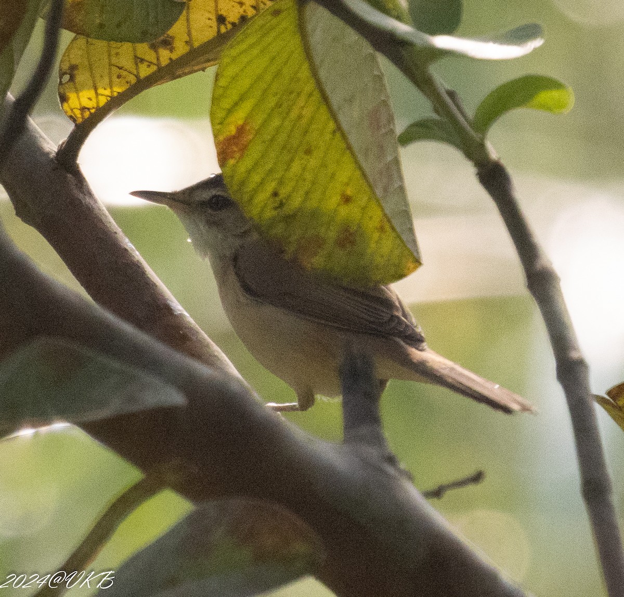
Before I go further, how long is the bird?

I'd say 12.5 cm.

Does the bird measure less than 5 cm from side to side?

yep

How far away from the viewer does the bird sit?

About 33.0 cm.

